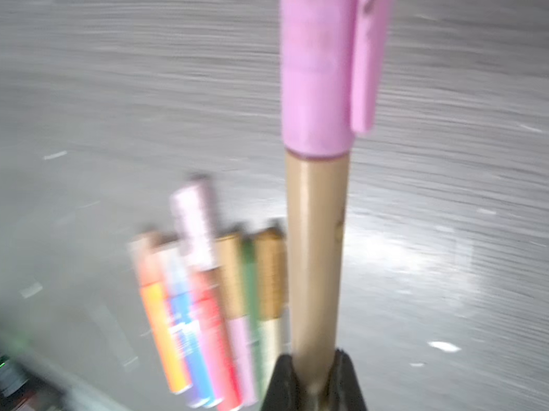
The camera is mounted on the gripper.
closer to camera (the spot at pixel x=211, y=206 vs the spot at pixel x=463, y=120): spot at pixel x=463, y=120
real distance the spot at pixel x=211, y=206 to the spot at pixel x=448, y=268 (centimeters): 15.4
the spot at pixel x=279, y=270 distance from viewpoint (centimeters): 22.9
depth of the spot at pixel x=448, y=268 (centimeters): 18.2
viewer distance to the spot at pixel x=427, y=265 (centimeters): 18.8
camera-to-spot at pixel x=217, y=114 distance (centimeters): 21.8
